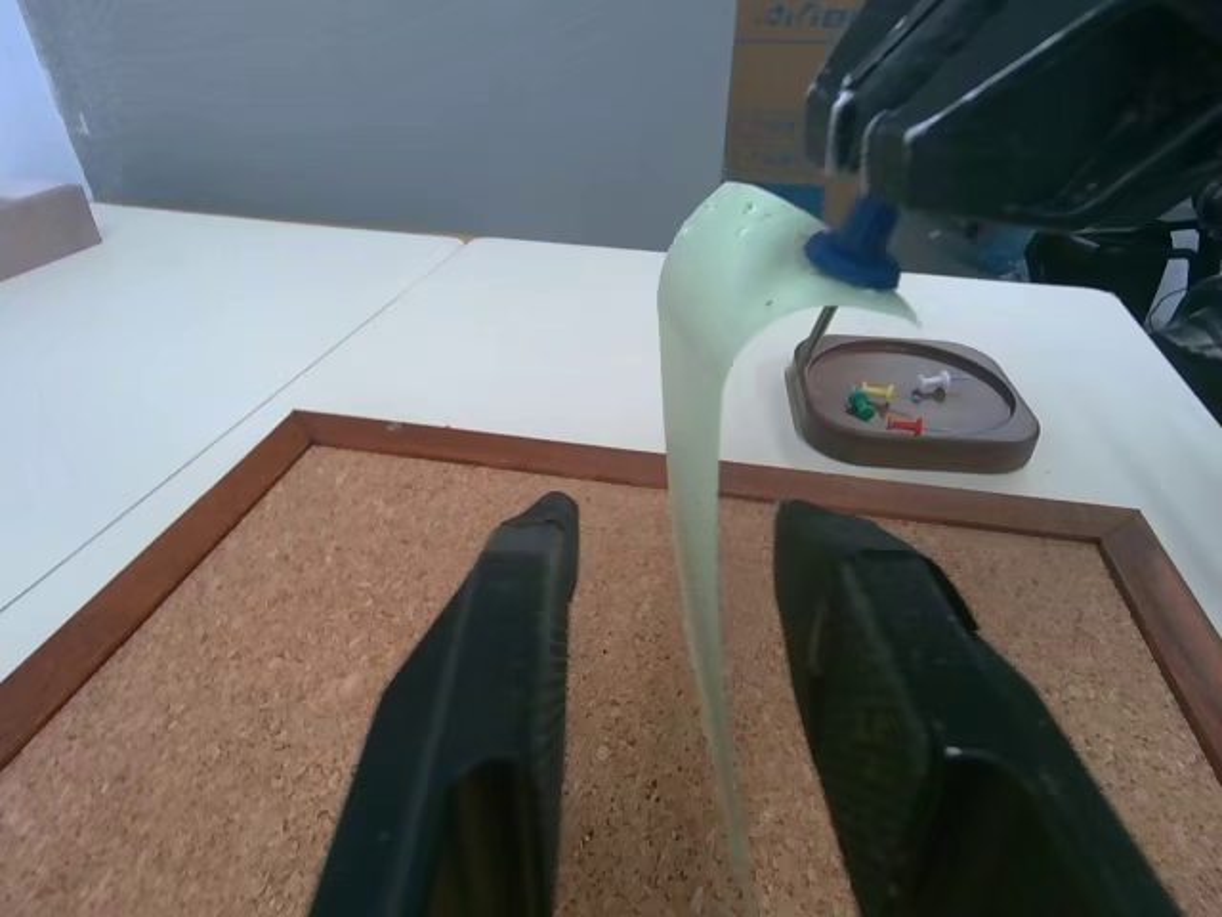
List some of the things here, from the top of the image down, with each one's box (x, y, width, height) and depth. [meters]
brown plastic tray: [787, 334, 254, 140], 0.292 m
white push pin: [916, 369, 37, 26], 0.313 m
green push pin: [848, 390, 28, 32], 0.293 m
cork board: [0, 443, 1222, 474], 0.160 m

